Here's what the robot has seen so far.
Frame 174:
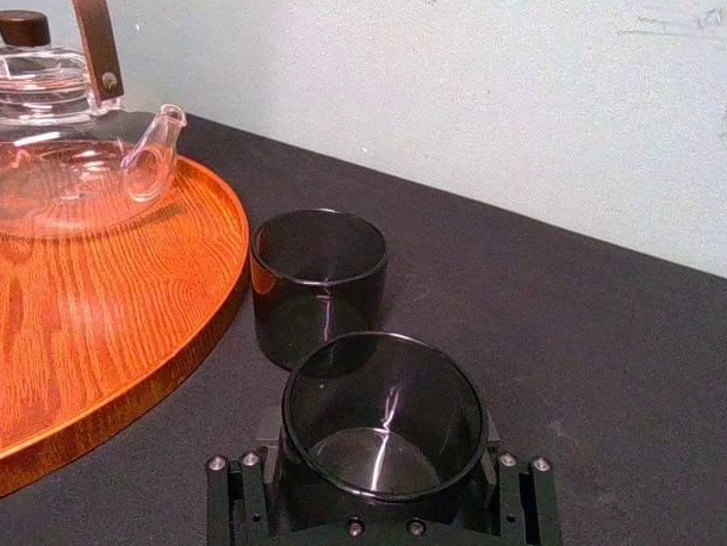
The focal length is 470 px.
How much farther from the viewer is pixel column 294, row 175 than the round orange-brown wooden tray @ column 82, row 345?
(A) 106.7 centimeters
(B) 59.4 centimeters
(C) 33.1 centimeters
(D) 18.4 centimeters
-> (D)
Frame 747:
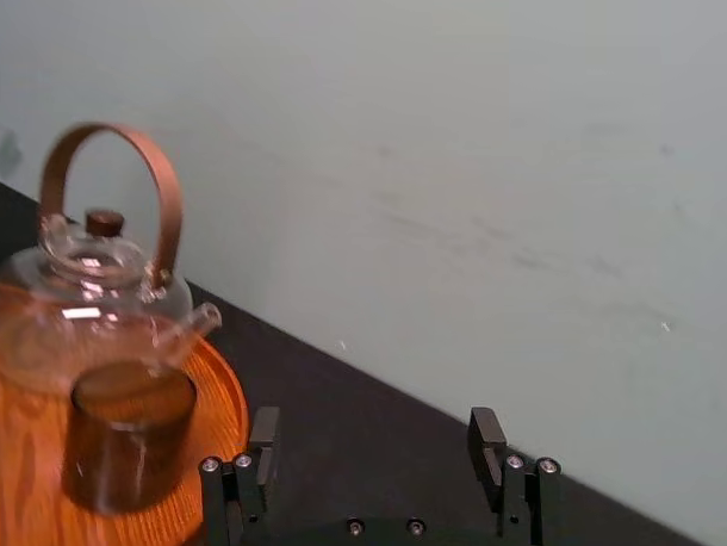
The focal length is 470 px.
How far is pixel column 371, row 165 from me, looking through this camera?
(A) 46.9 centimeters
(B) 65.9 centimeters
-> (A)
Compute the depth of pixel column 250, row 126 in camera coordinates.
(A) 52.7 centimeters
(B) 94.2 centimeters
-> (A)
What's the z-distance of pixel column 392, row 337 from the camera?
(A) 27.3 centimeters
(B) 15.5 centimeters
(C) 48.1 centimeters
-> (C)
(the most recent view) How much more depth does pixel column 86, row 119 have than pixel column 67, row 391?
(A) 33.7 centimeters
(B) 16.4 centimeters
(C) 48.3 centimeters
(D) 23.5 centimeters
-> (A)
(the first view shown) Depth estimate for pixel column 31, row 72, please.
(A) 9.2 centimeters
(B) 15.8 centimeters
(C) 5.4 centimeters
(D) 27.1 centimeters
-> (D)
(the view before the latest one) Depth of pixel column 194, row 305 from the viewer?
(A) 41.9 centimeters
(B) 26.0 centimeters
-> (B)
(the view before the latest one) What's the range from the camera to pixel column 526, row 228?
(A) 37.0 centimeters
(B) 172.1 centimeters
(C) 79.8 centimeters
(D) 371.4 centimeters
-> (A)
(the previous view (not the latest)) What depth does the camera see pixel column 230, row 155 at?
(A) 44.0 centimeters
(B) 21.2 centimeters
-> (A)
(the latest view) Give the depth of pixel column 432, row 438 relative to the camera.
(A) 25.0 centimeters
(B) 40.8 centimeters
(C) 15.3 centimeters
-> (B)
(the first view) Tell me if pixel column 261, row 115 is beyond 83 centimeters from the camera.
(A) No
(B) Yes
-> (A)
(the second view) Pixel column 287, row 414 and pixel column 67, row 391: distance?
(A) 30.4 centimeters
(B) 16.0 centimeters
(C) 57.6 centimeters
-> (B)
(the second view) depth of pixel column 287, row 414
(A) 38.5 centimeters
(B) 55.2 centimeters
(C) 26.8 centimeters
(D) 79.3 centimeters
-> (A)
